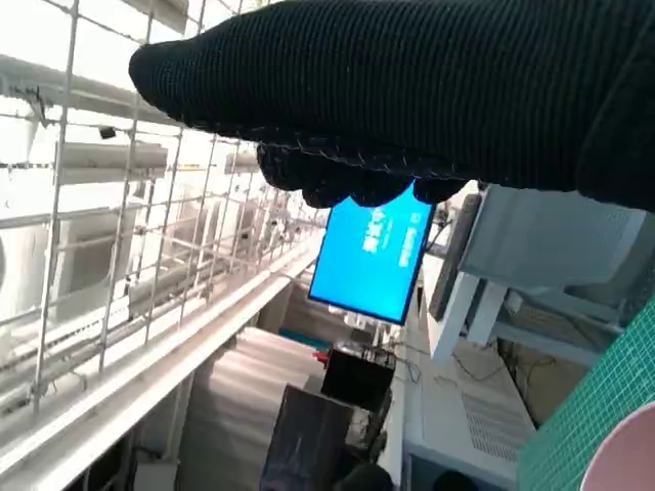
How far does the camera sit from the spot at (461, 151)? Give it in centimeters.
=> About 6.2cm.
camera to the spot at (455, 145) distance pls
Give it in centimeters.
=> About 6.2cm.
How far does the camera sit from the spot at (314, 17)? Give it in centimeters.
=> About 6.4cm.
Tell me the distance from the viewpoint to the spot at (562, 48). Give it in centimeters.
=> About 5.3cm.
